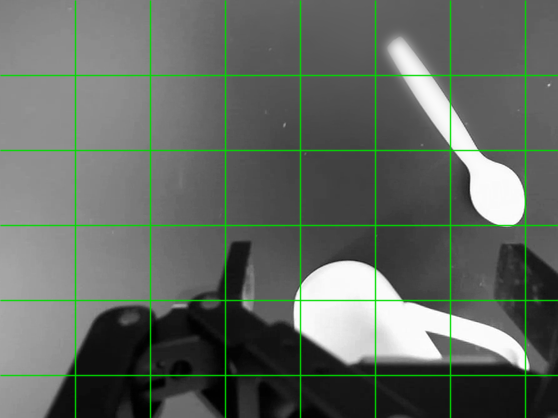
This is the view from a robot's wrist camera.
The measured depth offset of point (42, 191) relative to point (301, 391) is 196 millimeters.
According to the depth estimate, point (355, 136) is 275 millimeters from the camera.
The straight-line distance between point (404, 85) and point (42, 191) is 223 millimeters.
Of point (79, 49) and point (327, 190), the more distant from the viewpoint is point (327, 190).
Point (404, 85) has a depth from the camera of 265 millimeters.
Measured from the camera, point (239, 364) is 95 millimeters away.
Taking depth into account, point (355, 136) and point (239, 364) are 202 millimeters apart.
